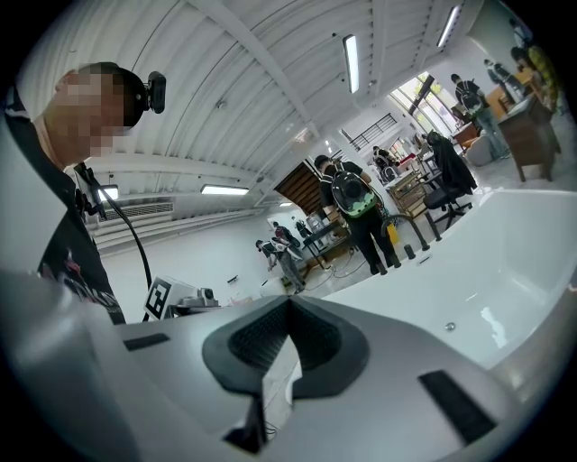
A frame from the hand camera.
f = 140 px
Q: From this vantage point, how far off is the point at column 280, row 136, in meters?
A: 2.285 m
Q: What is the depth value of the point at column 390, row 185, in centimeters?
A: 215.1 cm
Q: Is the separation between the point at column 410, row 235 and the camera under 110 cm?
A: no
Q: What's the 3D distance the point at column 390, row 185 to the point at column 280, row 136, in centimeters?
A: 226.7 cm
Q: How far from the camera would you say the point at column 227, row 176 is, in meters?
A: 2.239 m
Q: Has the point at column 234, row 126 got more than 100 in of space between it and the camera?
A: no
